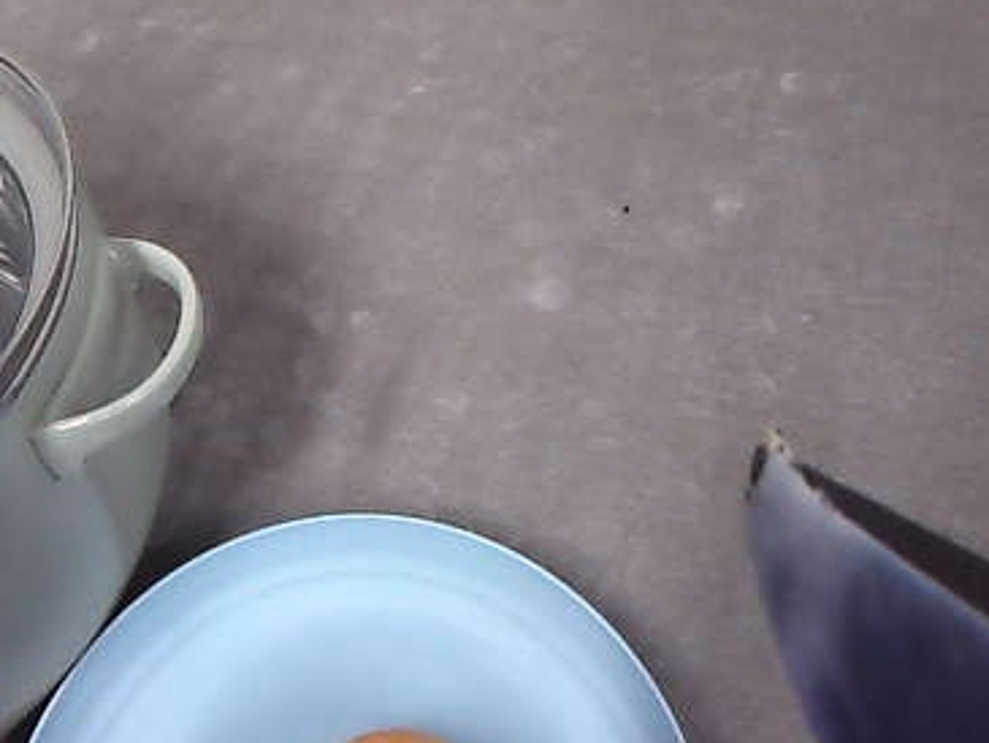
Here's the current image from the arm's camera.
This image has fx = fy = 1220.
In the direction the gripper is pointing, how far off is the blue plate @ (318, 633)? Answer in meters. 0.213
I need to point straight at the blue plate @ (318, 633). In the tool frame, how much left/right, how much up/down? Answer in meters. 0.002 to the left, 0.193 down
